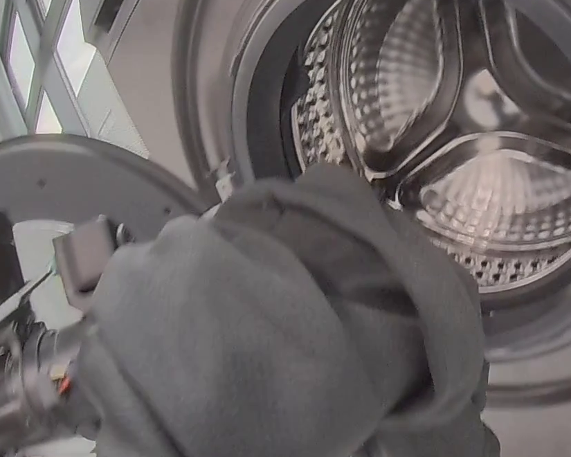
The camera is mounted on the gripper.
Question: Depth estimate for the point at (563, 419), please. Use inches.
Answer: 9.0 inches

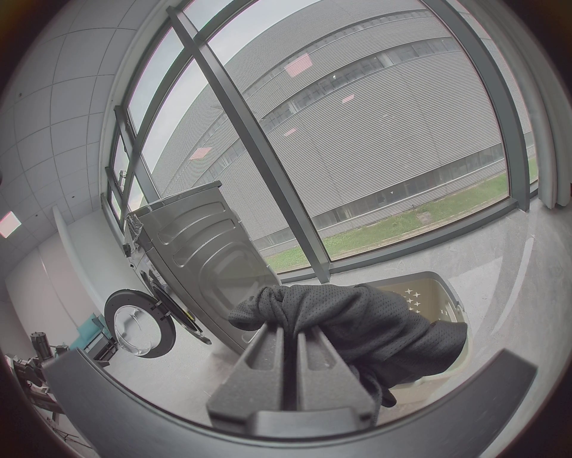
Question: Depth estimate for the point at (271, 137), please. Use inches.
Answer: 33.4 inches

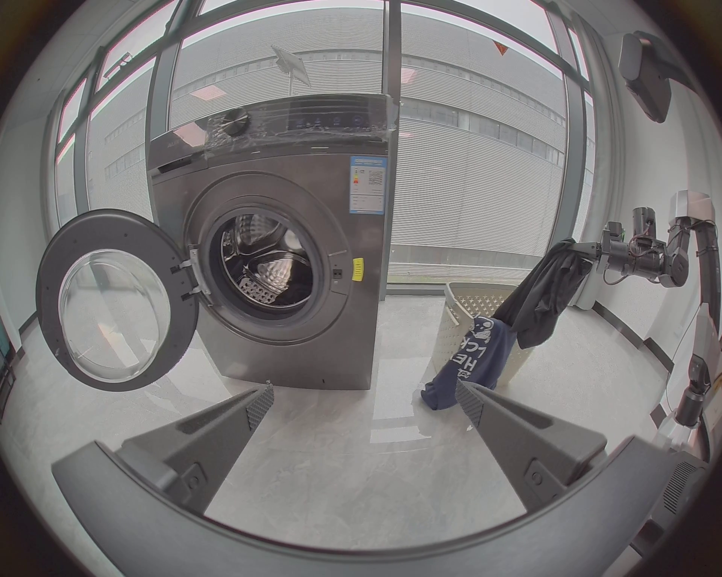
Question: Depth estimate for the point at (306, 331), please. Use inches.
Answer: 20.3 inches

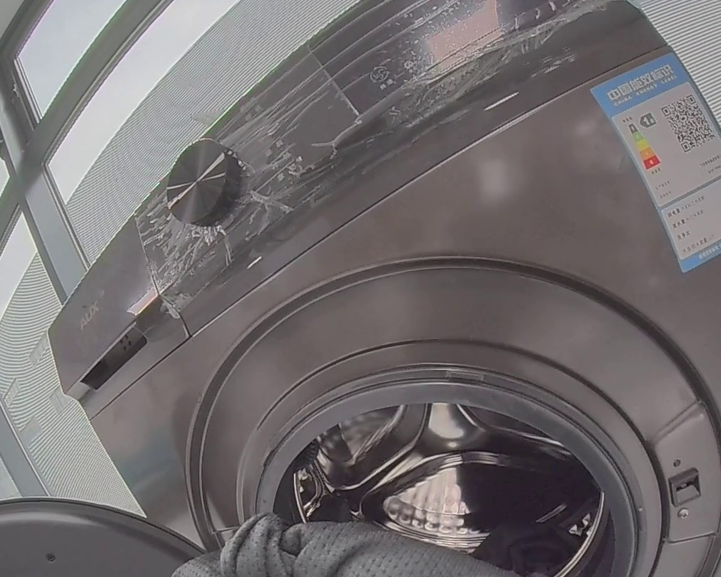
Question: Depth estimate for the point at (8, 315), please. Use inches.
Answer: 59.3 inches

